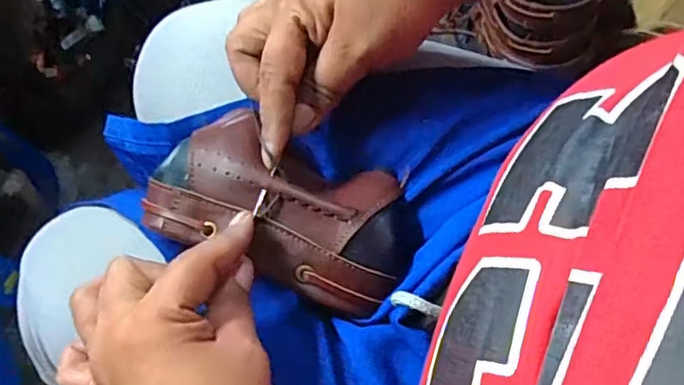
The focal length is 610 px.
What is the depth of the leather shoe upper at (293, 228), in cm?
32.2
